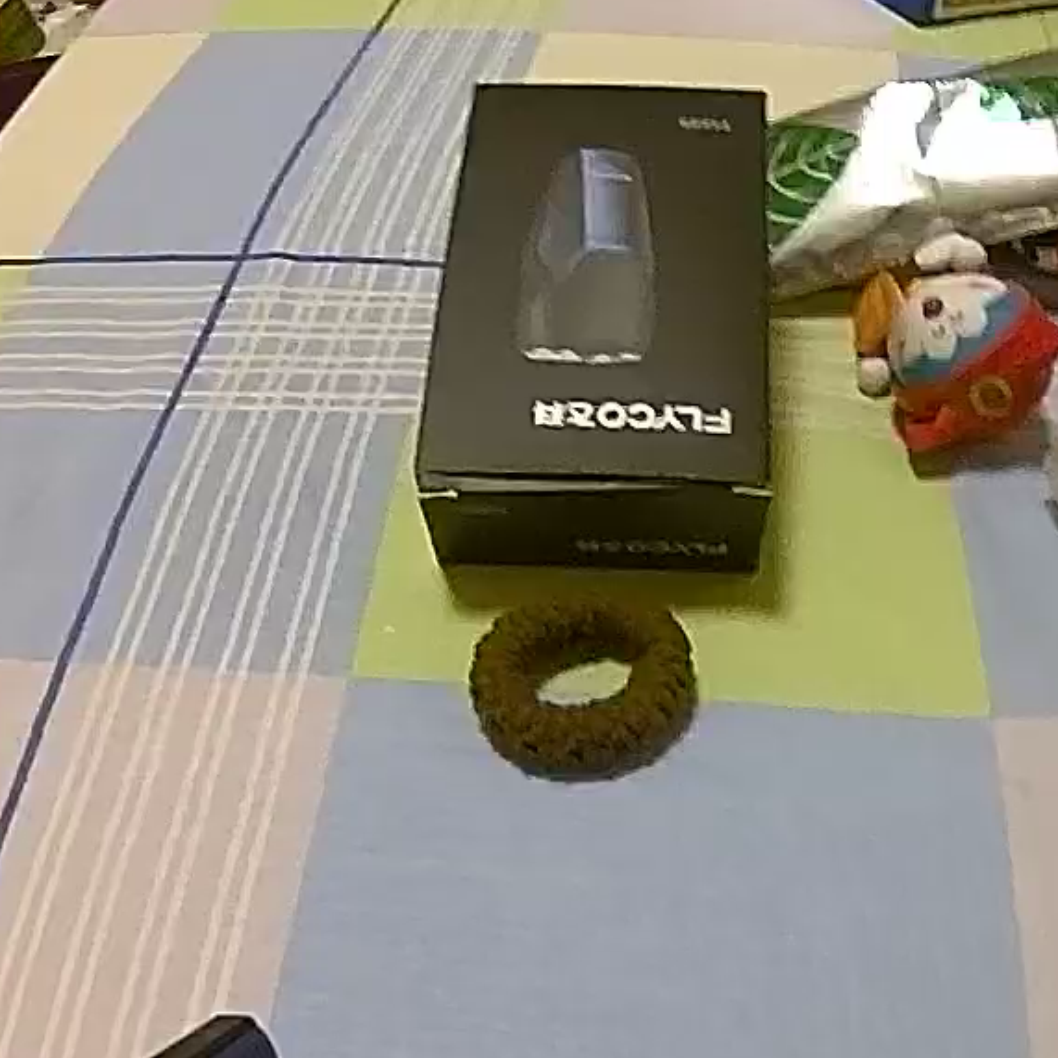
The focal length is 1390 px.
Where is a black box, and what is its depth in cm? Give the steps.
Location: (603, 328)
Opposite edges: (436, 322), (767, 330)
Size in pixels = sqrt((767 - 436)^2 + (330 - 322)^2) = 331 px
True size: about 7.7 cm
Distance from the camera = focal length * true size / size in pixels = 1390 * 7.7 / 331 = 32.3 cm
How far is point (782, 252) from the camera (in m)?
0.393
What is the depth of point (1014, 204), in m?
0.389
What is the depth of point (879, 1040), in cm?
26.5
